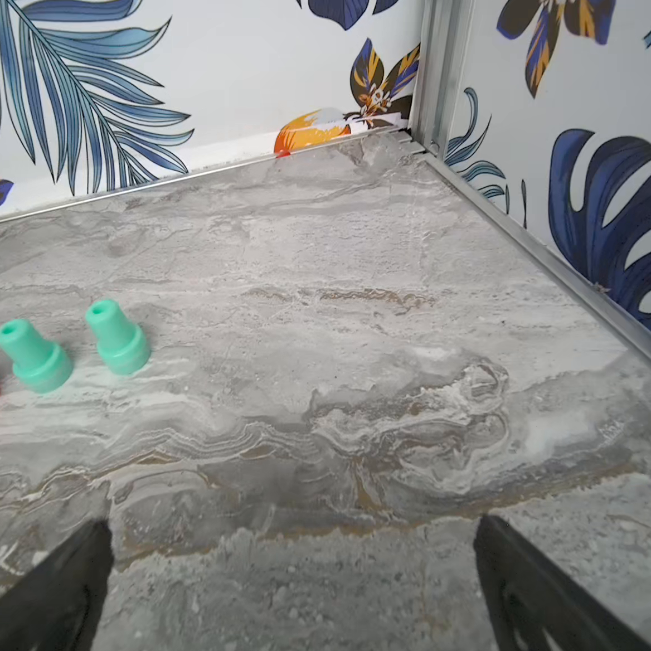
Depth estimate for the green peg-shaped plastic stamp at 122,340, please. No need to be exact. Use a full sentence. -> The green peg-shaped plastic stamp at 122,340 lies at roughly 21 cm from the camera.
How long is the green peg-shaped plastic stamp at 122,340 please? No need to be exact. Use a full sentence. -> A ruler laid along the green peg-shaped plastic stamp at 122,340 would read about 4 cm.
